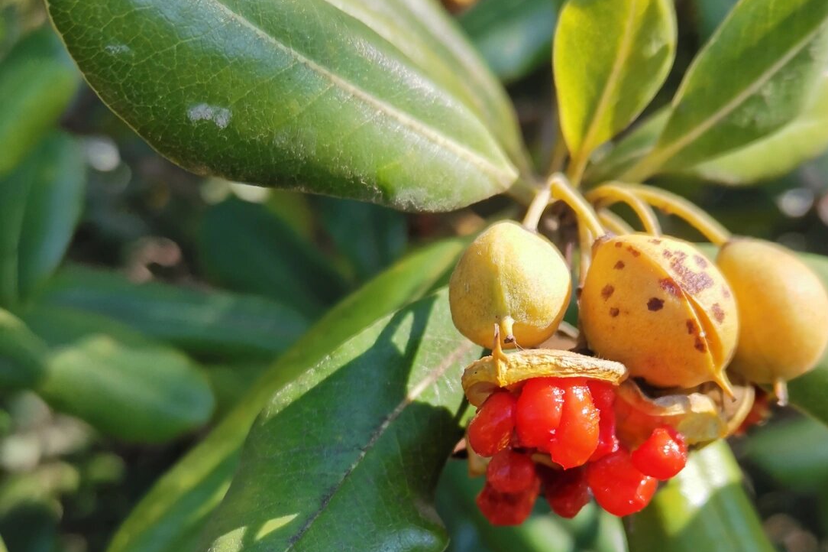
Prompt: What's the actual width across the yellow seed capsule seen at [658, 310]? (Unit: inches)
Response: I'd estimate 0.4 inches.

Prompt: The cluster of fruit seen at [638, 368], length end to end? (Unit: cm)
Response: 2.9 centimetres.

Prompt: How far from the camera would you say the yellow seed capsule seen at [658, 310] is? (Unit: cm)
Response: 11.1 centimetres from the camera.

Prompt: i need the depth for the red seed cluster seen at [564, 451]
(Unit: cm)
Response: Looks like 10.7 centimetres.

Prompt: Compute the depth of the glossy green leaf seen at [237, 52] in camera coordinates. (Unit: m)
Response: It's roughly 0.109 metres from the lens.

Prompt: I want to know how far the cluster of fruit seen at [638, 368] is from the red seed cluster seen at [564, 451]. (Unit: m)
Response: Straight line: 0.012 metres.

